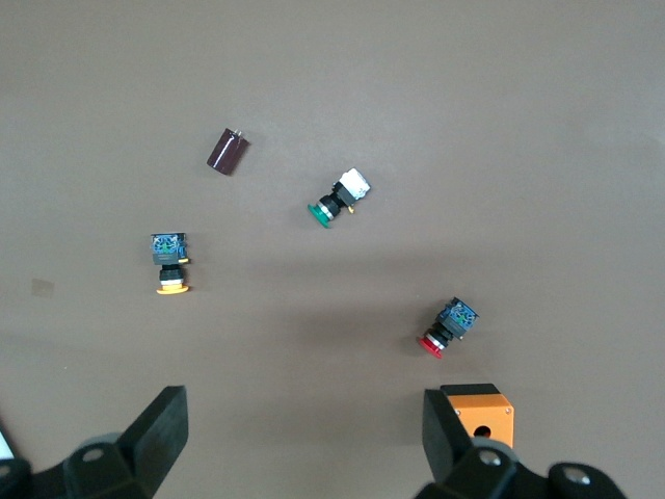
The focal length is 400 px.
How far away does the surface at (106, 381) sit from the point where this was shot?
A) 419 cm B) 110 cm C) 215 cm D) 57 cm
D
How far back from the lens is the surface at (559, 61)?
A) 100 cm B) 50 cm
B
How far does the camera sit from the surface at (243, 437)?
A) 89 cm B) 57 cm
B
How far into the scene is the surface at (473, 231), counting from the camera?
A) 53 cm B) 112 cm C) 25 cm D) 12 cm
A
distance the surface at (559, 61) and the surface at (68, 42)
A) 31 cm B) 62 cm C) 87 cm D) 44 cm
B
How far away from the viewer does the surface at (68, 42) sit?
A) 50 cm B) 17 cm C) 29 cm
A
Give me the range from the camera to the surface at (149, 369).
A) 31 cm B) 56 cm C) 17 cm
B
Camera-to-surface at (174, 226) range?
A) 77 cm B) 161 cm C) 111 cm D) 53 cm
D
